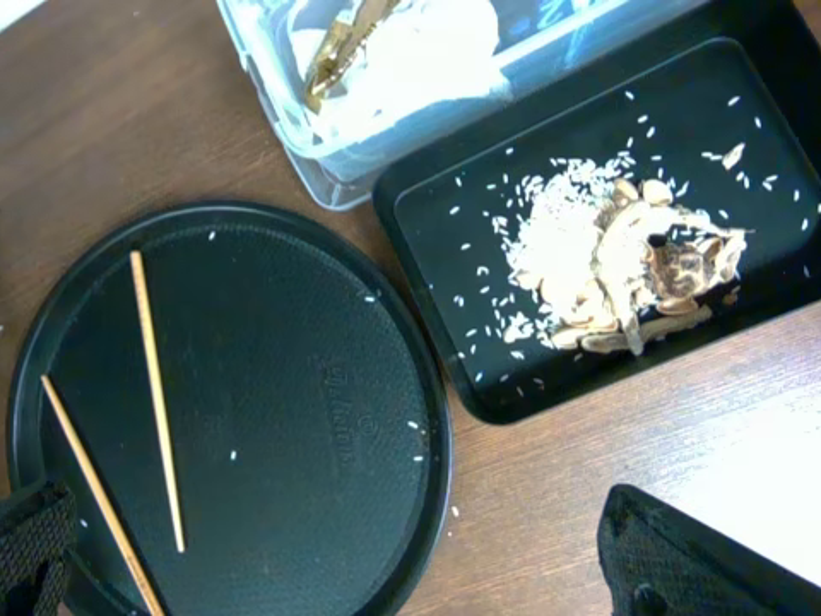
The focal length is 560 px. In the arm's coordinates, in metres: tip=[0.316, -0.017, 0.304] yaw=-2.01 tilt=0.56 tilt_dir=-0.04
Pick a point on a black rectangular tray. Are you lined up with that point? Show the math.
Black rectangular tray: at (767, 154)
Going straight down, the gripper lands at: (437, 391)
Gap right in the image ≈ 0.210 m
Gap up in the image ≈ 0.154 m
Image right, in the arm's axes = (cos(yaw), sin(yaw)) = (cos(-2.01), sin(-2.01)) = (-0.425, -0.905)
Image up, in the arm's axes = (-sin(yaw), cos(yaw)) = (0.905, -0.425)
Move = gap right * image right + gap up * image up = 0.210 * (-0.425, -0.905) + 0.154 * (0.905, -0.425) = (0.050, -0.256) m
New position = tip + move = (0.316, -0.017) + (0.050, -0.256) = (0.366, -0.273) m
Length of the move = sqrt(0.050^2 + (-0.256)^2) = 0.261 m
Lined up (within 0.02 m)? 0.261 >= 0.02, so no
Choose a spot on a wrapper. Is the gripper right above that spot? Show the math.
Wrapper: at (342, 41)
Going straight down, the gripper lands at: (437, 391)
Gap right in the image ≈ -0.062 m
Gap up in the image ≈ 0.246 m
Image right, in the arm's axes = (cos(yaw), sin(yaw)) = (cos(-2.01), sin(-2.01)) = (-0.425, -0.905)
Image up, in the arm's axes = (-sin(yaw), cos(yaw)) = (0.905, -0.425)
Move = gap right * image right + gap up * image up = -0.062 * (-0.425, -0.905) + 0.246 * (0.905, -0.425) = (0.249, -0.048) m
New position = tip + move = (0.316, -0.017) + (0.249, -0.048) = (0.565, -0.065) m
Length of the move = sqrt(0.249^2 + (-0.048)^2) = 0.254 m
Lined up (within 0.02 m)? 0.254 >= 0.02, so no
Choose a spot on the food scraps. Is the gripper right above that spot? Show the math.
Food scraps: at (631, 266)
Going straight down, the gripper lands at: (437, 391)
Gap right in the image ≈ 0.125 m
Gap up in the image ≈ 0.082 m
Image right, in the arm's axes = (cos(yaw), sin(yaw)) = (cos(-2.01), sin(-2.01)) = (-0.425, -0.905)
Image up, in the arm's axes = (-sin(yaw), cos(yaw)) = (0.905, -0.425)
Move = gap right * image right + gap up * image up = 0.125 * (-0.425, -0.905) + 0.082 * (0.905, -0.425) = (0.021, -0.148) m
New position = tip + move = (0.316, -0.017) + (0.021, -0.148) = (0.337, -0.165) m
Length of the move = sqrt(0.021^2 + (-0.148)^2) = 0.149 m
Lined up (within 0.02 m)? 0.149 >= 0.02, so no
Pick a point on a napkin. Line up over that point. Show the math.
Napkin: at (425, 62)
Going straight down, the gripper lands at: (437, 391)
Gap right in the image ≈ -0.004 m
Gap up in the image ≈ 0.221 m
Image right, in the arm's axes = (cos(yaw), sin(yaw)) = (cos(-2.01), sin(-2.01)) = (-0.425, -0.905)
Image up, in the arm's axes = (-sin(yaw), cos(yaw)) = (0.905, -0.425)
Move = gap right * image right + gap up * image up = -0.004 * (-0.425, -0.905) + 0.221 * (0.905, -0.425) = (0.202, -0.090) m
New position = tip + move = (0.316, -0.017) + (0.202, -0.090) = (0.518, -0.107) m
Length of the move = sqrt(0.202^2 + (-0.090)^2) = 0.221 m
Lined up before the move (within 0.02 m)? 0.221 >= 0.02, so no
